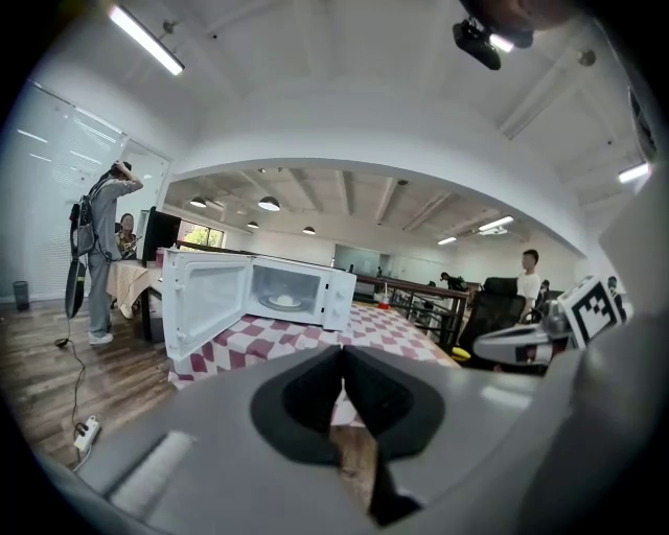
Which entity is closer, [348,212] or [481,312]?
[481,312]

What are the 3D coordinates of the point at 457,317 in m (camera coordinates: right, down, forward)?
(1.286, 0.537, 1.404)

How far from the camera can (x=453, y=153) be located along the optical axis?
139.5 centimetres

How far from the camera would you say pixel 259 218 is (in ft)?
16.817

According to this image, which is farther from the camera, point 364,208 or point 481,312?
point 364,208

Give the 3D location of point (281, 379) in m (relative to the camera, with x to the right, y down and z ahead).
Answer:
(-0.026, 0.053, 0.062)

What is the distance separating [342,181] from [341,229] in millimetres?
1496

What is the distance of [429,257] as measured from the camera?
15.732ft

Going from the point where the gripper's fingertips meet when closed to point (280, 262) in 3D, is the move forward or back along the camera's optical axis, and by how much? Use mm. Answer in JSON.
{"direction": "forward", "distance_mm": 509}

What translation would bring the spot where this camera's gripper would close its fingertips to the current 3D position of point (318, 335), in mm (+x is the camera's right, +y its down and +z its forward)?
(-81, 217, 476)

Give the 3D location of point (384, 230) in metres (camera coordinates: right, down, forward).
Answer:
(1.539, -1.197, 4.942)

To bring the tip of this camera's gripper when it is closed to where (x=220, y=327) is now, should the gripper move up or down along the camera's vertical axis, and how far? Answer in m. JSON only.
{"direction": "down", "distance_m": 0.139}

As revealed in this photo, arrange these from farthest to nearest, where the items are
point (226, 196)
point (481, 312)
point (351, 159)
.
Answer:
point (226, 196) → point (351, 159) → point (481, 312)

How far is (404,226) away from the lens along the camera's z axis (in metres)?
4.862

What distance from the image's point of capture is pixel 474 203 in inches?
127.45

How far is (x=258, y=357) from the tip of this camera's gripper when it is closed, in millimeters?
435

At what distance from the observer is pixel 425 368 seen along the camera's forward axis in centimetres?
6.6

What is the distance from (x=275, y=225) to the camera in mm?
5108

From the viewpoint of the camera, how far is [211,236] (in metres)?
4.327

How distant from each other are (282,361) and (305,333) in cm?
54.8

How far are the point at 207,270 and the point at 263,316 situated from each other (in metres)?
0.345

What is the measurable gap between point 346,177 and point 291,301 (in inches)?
167.59

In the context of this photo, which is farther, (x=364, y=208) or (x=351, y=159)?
(x=364, y=208)

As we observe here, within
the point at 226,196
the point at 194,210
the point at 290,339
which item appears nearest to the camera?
the point at 290,339

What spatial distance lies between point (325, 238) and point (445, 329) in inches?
168.01

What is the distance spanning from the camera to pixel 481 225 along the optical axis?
12.111ft

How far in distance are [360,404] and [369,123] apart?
2.372 meters
